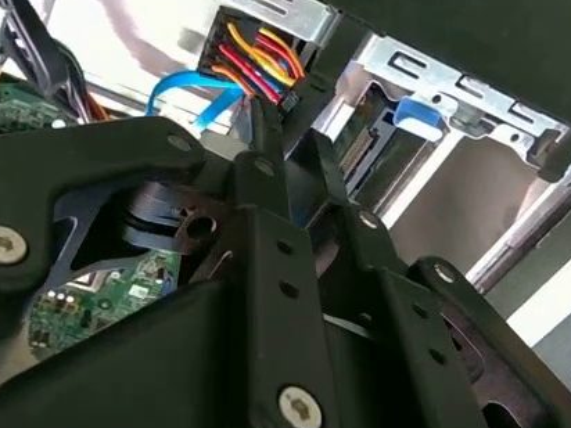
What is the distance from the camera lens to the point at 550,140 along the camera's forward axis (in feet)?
0.642

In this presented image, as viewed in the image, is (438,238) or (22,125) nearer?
(438,238)

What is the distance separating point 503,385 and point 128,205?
0.079 meters

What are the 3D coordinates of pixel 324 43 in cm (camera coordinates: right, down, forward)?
(1.2, -5.1, 16.2)

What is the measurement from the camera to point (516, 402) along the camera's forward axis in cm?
10.5

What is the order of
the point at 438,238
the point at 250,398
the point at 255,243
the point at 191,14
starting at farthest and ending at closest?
the point at 191,14 > the point at 438,238 > the point at 255,243 > the point at 250,398

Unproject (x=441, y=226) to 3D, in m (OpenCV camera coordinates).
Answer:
(0.080, 0.006, 0.292)

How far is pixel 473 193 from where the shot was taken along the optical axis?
276mm

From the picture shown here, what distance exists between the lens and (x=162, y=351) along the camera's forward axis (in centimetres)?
7.4

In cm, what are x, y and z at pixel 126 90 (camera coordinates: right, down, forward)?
(-10.0, -7.8, 33.7)

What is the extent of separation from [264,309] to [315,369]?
0.035 feet

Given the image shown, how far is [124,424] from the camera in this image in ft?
0.205

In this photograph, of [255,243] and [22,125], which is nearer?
[255,243]

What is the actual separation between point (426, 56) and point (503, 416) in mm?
103

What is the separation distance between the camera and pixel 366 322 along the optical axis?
10.4 cm

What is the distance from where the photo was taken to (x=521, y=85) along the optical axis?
171mm

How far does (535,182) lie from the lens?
227 mm

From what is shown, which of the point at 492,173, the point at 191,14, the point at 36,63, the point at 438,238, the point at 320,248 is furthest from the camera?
the point at 191,14

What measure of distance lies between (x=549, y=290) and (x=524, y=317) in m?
0.036

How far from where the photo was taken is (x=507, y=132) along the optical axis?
0.200 m

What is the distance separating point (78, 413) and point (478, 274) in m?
0.197

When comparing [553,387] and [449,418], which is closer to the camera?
[449,418]

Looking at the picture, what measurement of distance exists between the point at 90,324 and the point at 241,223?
1.254ft
